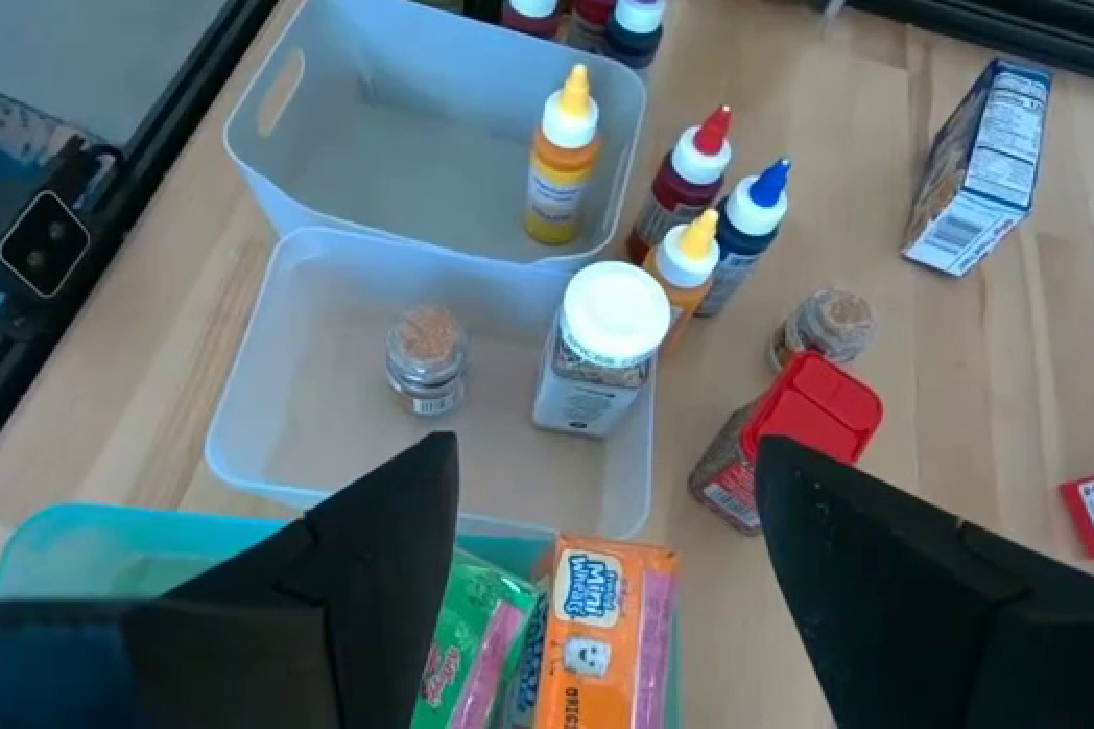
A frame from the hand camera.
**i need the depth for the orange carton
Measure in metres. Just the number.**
0.21

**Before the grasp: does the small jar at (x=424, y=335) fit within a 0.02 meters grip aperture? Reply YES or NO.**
NO

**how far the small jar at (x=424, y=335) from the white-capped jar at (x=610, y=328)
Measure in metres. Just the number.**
0.09

